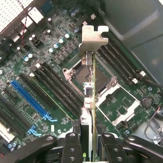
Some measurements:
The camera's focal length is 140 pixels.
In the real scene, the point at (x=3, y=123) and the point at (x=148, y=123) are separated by 29 centimeters, point to point.
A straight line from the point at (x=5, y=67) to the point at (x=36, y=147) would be 22 centimeters long.
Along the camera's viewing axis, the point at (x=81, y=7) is 27 centimeters out.
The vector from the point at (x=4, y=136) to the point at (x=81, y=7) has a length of 29 centimeters.
